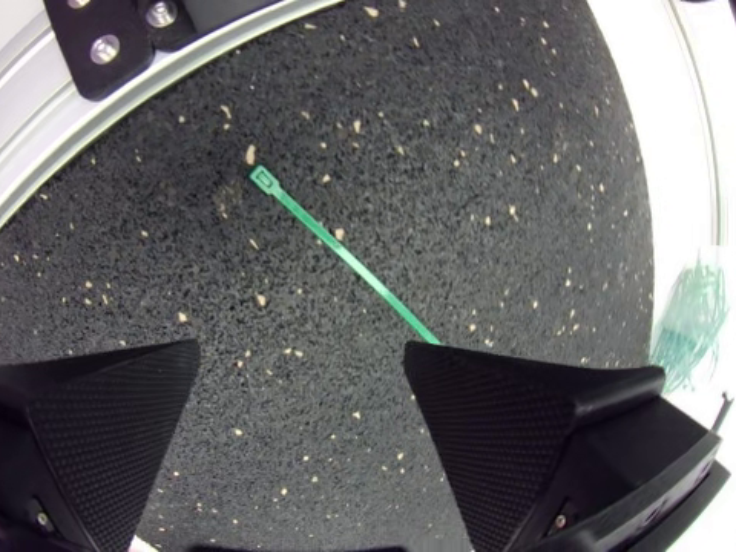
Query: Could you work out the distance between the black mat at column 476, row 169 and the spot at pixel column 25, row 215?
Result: approximately 26.4 centimetres
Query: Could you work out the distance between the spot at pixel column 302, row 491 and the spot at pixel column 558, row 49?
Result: approximately 38.6 centimetres
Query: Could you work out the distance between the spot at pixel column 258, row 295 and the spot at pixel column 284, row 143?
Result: approximately 7.9 centimetres
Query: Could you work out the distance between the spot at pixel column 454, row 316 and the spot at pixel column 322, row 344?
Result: approximately 8.5 centimetres
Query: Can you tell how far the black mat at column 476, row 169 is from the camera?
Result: approximately 19.5 centimetres
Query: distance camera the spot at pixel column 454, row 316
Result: approximately 21.8 centimetres
